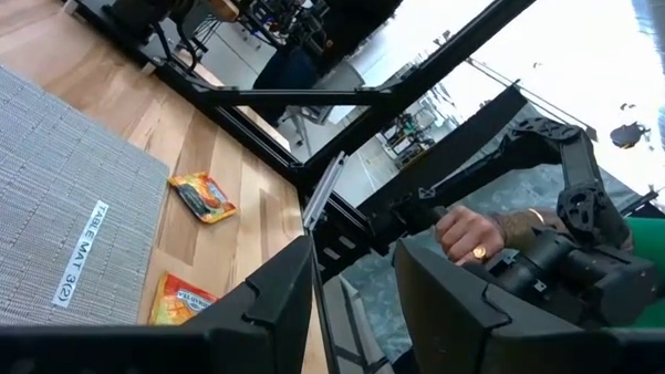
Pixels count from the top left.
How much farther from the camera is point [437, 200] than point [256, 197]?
226 mm
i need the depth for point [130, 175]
342 mm
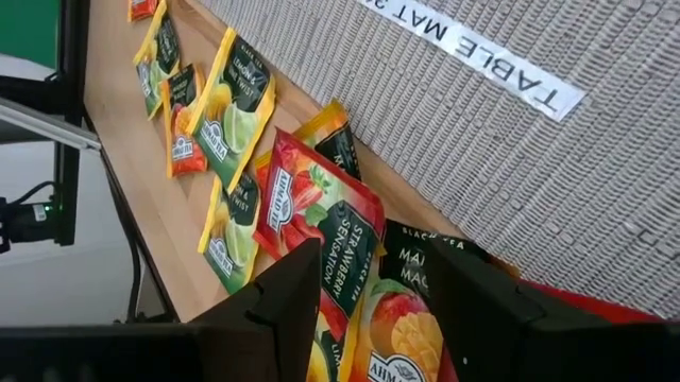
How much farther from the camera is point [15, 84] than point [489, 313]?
378 mm
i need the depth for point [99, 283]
2748 mm
